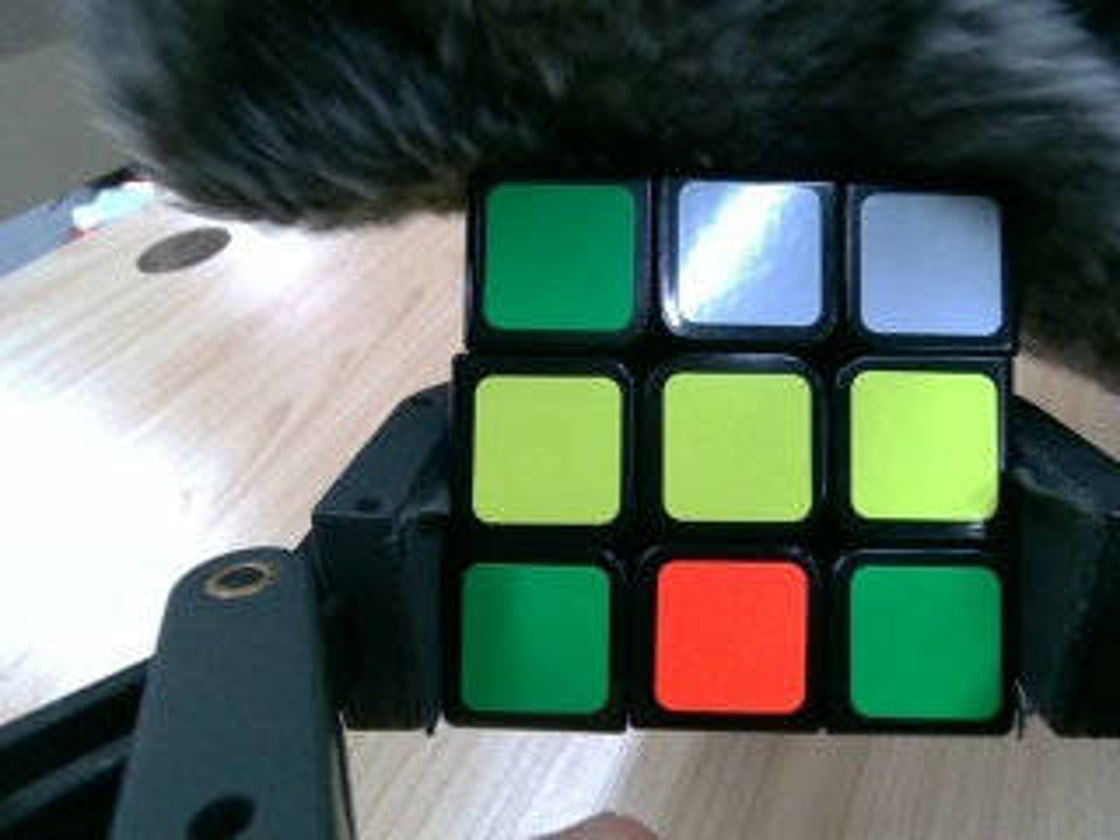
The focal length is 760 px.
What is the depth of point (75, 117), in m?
1.384
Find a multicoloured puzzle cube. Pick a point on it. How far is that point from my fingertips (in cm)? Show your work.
Where the fingertips would meet: at (698, 463), depth ~ 11.2 cm
Multicoloured puzzle cube: at (729, 551), depth ~ 8.2 cm
Ahead = object depth - fingertip depth = 8.2 - 11.2 = -3.0 cm
Right of the fingertips ~ 0.1 cm
Down from the fingertips ~ 0.8 cm
Straight-line distance = sqrt(ahead**2 + right**2 + down**2) = sqrt((-3.0)**2 + 0.1**2 + 0.8**2) = 3.1 cm
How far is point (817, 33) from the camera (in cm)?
6.7
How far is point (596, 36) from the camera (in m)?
0.075
